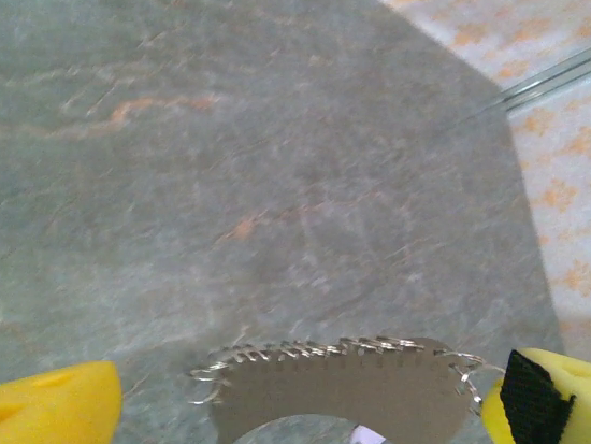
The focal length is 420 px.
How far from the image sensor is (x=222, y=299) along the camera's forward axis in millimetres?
288

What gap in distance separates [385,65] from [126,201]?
1.220 feet

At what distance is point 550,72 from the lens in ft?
2.32

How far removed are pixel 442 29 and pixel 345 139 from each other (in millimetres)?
324

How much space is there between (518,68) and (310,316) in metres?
0.63

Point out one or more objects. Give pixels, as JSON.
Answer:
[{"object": "keyring", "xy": [397, 392]}]

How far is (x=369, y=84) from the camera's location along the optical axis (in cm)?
47.4

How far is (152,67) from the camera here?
302mm

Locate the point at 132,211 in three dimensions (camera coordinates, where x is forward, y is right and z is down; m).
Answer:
(0.265, -0.101, -0.007)

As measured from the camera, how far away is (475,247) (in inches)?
20.85

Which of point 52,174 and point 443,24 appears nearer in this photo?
point 52,174

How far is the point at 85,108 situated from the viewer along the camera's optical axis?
0.863 feet

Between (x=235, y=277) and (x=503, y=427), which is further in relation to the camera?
(x=235, y=277)

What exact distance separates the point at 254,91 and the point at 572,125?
2.001 ft

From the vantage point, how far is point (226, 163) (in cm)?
32.0

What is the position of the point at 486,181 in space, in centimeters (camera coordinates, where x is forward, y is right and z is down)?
(60.4, 27.7, -5.9)

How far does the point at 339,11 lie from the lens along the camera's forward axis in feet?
1.56

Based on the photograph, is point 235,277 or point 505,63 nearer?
point 235,277
